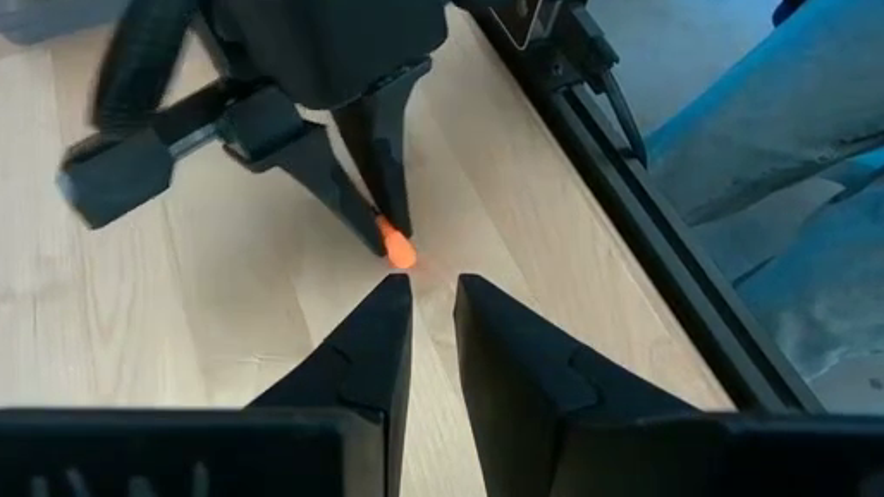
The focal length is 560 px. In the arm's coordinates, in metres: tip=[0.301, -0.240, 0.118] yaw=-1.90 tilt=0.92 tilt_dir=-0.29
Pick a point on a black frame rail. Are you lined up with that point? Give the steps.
Black frame rail: at (633, 224)
Where the gripper would land if lowered vertically: (422, 437)
Error right in the image ≈ 0.098 m
Error up in the image ≈ 0.087 m
Image right, in the arm's axes = (cos(yaw), sin(yaw)) = (cos(-1.90), sin(-1.90)) = (-0.323, -0.946)
Image up, in the arm's axes = (-sin(yaw), cos(yaw)) = (0.946, -0.323)
Move = error right * image right + error up * image up = 0.098 * (-0.323, -0.946) + 0.087 * (0.946, -0.323) = (0.051, -0.121) m
Goal = tip + move = (0.301, -0.240) + (0.051, -0.121) = (0.352, -0.361) m
Distance to move = sqrt(0.051^2 + (-0.121)^2) = 0.131 m
Lined up (within 0.02 m)? 0.131 >= 0.02, so no
